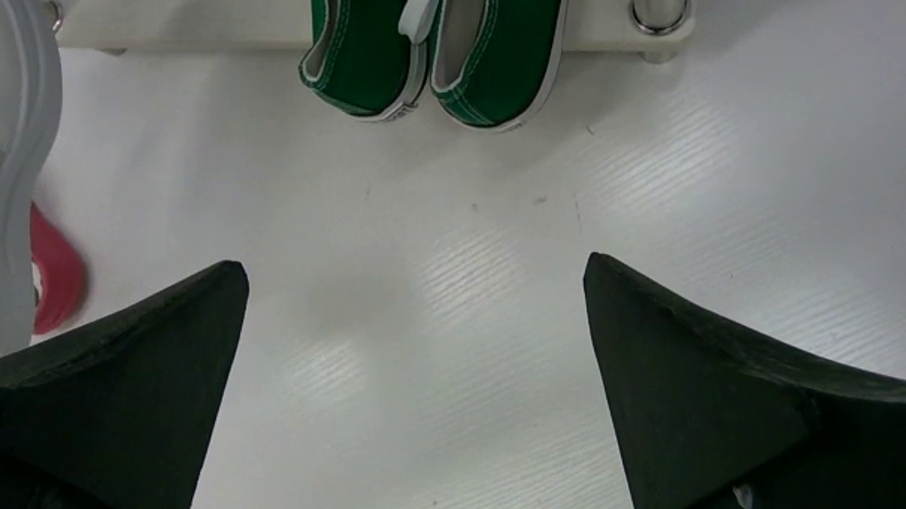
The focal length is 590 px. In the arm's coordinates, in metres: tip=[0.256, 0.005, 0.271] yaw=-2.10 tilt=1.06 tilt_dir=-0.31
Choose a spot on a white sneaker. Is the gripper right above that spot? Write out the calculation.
White sneaker: at (8, 87)
Spot straight below the gripper: (568, 276)
Gap right in the image ~ -0.247 m
Gap up in the image ~ 0.098 m
Image right, in the arm's axes = (cos(yaw), sin(yaw)) = (cos(-2.10), sin(-2.10)) = (-0.505, -0.863)
Image up, in the arm's axes = (-sin(yaw), cos(yaw)) = (0.863, -0.505)
Move = gap right * image right + gap up * image up = -0.247 * (-0.505, -0.863) + 0.098 * (0.863, -0.505) = (0.209, 0.164) m
Goal = tip + move = (0.256, 0.005) + (0.209, 0.164) = (0.465, 0.169) m
Distance to move = sqrt(0.209**2 + 0.164**2) = 0.266 m
Lined up (within 0.02 m)? 0.266 >= 0.02, so no
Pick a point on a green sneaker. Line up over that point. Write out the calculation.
Green sneaker: at (485, 5)
Spot straight below the gripper: (568, 276)
Gap right in the image ~ -0.015 m
Gap up in the image ~ 0.133 m
Image right, in the arm's axes = (cos(yaw), sin(yaw)) = (cos(-2.10), sin(-2.10)) = (-0.505, -0.863)
Image up, in the arm's axes = (-sin(yaw), cos(yaw)) = (0.863, -0.505)
Move = gap right * image right + gap up * image up = -0.015 * (-0.505, -0.863) + 0.133 * (0.863, -0.505) = (0.122, -0.054) m
Goal = tip + move = (0.256, 0.005) + (0.122, -0.054) = (0.378, -0.049) m
Distance to move = sqrt(0.122**2 + (-0.054)**2) = 0.133 m
Lined up already (within 0.02 m)? 0.133 >= 0.02, so no
